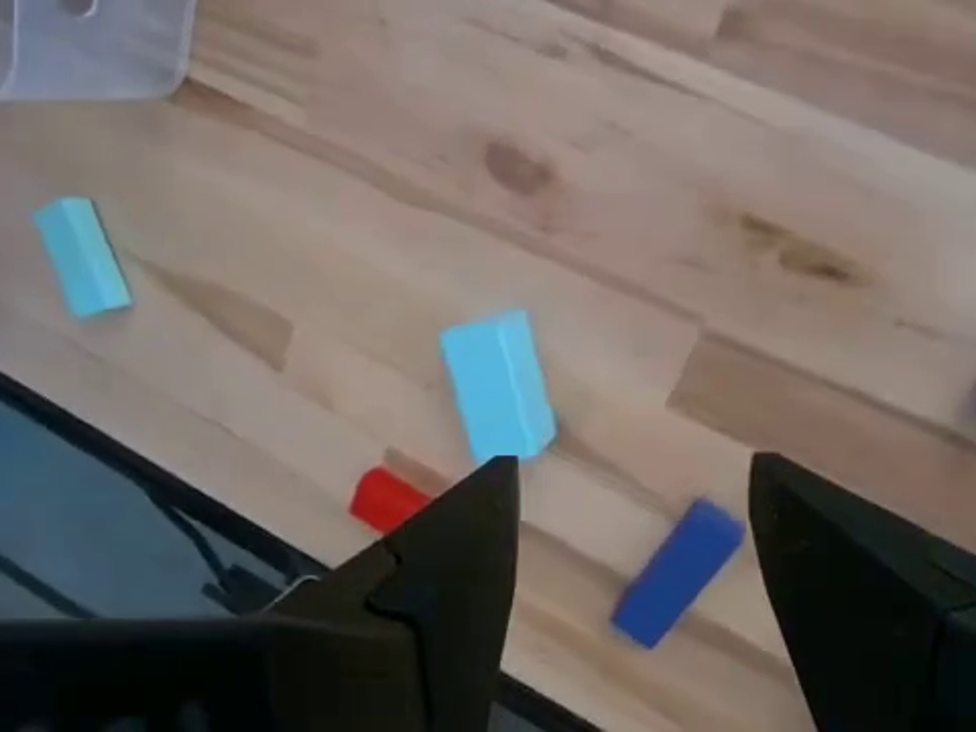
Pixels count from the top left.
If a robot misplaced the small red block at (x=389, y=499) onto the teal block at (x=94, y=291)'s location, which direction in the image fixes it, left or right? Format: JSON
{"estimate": "right"}

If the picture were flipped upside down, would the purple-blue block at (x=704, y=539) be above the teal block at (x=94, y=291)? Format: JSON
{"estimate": "yes"}

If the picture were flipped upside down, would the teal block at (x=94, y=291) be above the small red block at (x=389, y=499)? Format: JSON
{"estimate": "no"}

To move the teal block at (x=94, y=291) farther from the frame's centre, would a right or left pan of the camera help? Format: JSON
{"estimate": "right"}

